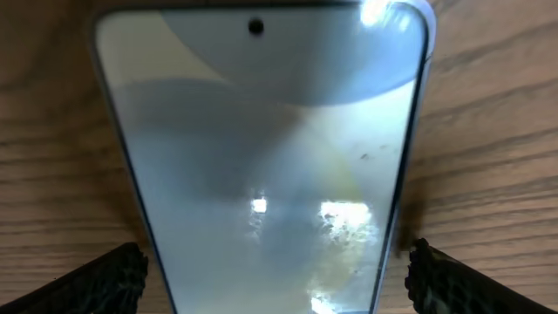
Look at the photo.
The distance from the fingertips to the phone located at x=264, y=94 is 2 inches.
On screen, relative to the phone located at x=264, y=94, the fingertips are lower.
